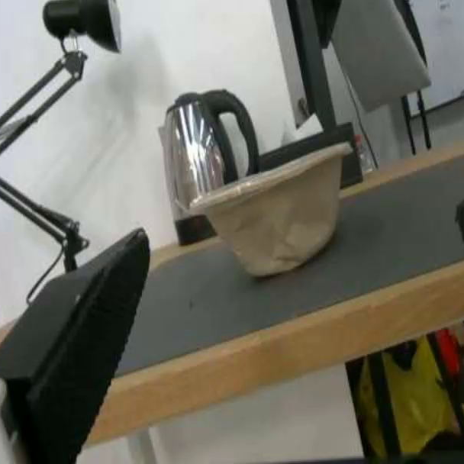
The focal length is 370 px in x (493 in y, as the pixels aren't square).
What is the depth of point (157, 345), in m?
0.30
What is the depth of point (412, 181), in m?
0.60
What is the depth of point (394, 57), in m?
1.82
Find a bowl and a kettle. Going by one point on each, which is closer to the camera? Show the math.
Bowl: pixel (276, 217), depth ~ 32.3 cm
Kettle: pixel (200, 163), depth ~ 79.2 cm
Depths: 32.3 < 79.2
Answer: bowl
